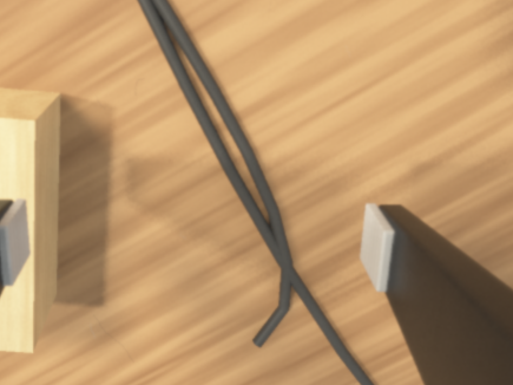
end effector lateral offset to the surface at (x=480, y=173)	92 millimetres right.
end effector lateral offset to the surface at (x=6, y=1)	56 millimetres left.
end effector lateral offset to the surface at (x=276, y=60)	24 millimetres right.
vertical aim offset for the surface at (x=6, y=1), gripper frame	50 millimetres up.
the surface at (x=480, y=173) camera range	182 millimetres.
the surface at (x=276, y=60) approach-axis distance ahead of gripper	46 millimetres.
